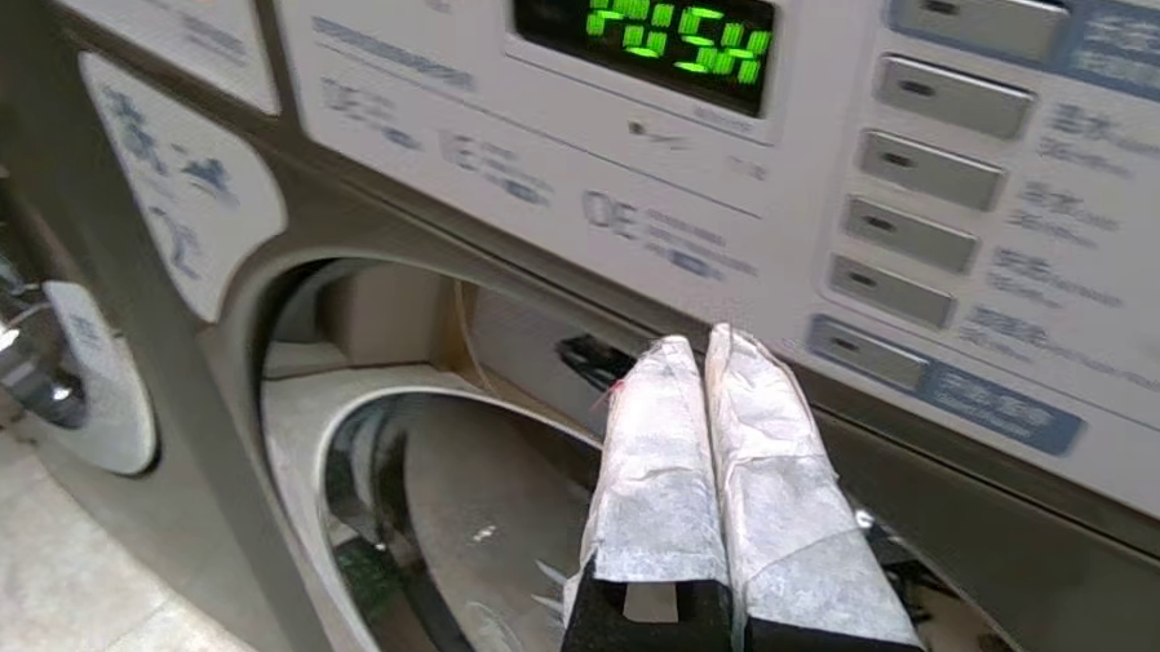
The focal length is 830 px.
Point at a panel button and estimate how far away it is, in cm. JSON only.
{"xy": [942, 94], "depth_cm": 16.0}
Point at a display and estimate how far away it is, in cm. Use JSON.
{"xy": [665, 30], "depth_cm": 18.4}
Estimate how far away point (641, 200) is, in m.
0.22
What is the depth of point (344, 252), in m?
0.33
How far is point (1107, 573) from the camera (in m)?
0.21
